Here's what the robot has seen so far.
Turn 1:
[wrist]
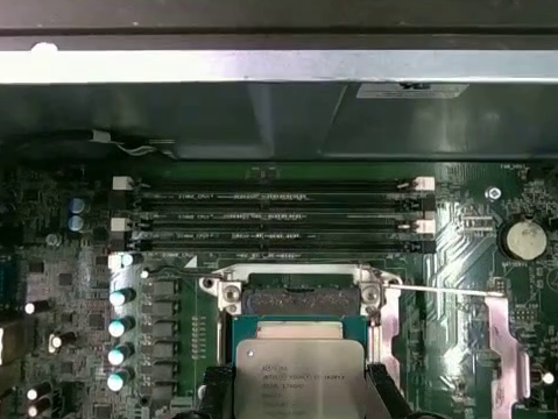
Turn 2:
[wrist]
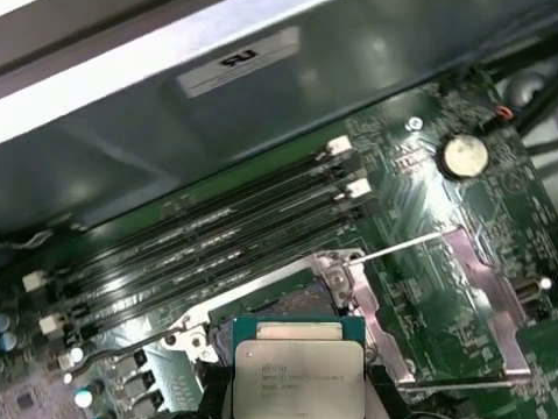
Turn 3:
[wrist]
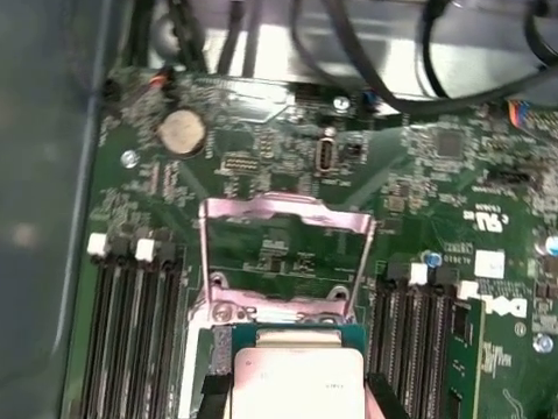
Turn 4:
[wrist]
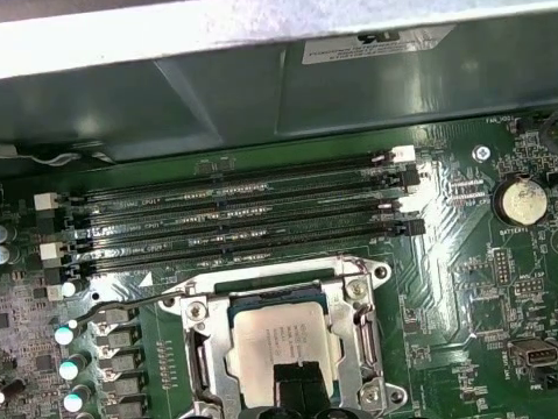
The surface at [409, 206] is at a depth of 7.5 inches.
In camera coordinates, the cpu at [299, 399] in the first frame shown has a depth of 6.0 inches.
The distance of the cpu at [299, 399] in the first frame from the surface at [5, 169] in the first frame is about 7.7 inches.
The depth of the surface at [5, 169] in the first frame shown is 9.5 inches.
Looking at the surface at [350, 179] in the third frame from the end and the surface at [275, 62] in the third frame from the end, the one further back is the surface at [350, 179] in the third frame from the end.
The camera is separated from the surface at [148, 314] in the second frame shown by 8.5 inches.
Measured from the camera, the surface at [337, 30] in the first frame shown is 3.6 inches away.
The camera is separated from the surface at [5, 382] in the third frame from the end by 8.4 inches.
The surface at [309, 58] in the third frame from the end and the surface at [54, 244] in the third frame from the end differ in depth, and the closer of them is the surface at [309, 58] in the third frame from the end.
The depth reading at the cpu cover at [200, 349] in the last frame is 7.8 inches.
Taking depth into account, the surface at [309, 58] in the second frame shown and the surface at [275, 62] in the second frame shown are 0.5 inches apart.
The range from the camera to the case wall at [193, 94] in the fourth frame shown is 4.7 inches.
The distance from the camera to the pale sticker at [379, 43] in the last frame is 3.8 inches.
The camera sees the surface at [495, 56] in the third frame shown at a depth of 9.1 inches.
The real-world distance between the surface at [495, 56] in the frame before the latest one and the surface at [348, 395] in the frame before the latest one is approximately 7.1 inches.
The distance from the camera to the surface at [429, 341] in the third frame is 8.0 inches.
